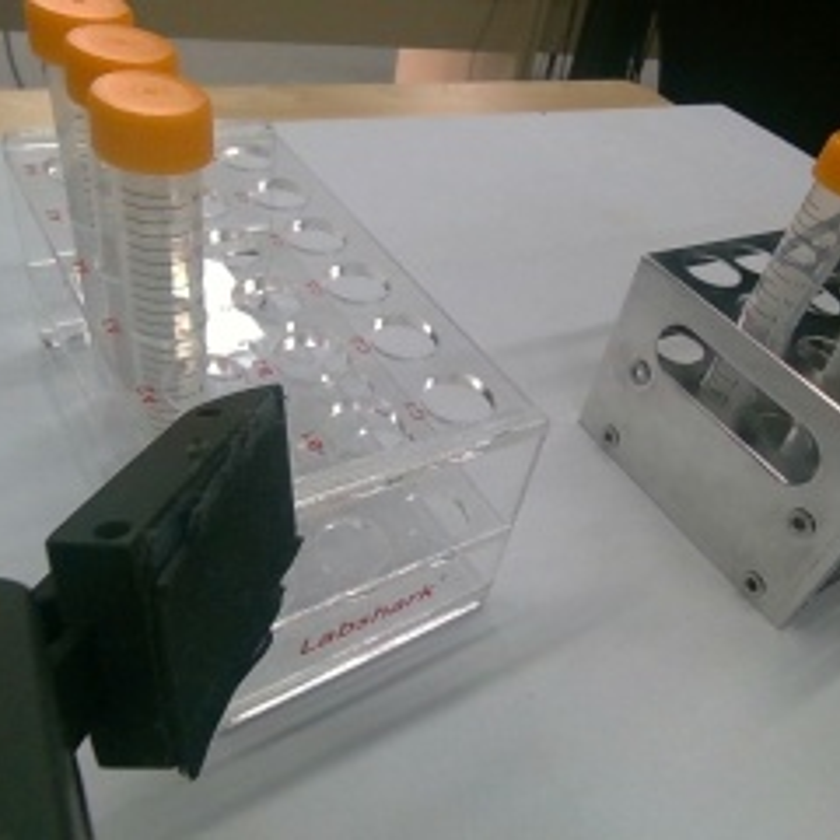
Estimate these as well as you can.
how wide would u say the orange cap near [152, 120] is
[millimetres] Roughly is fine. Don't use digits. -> twenty millimetres
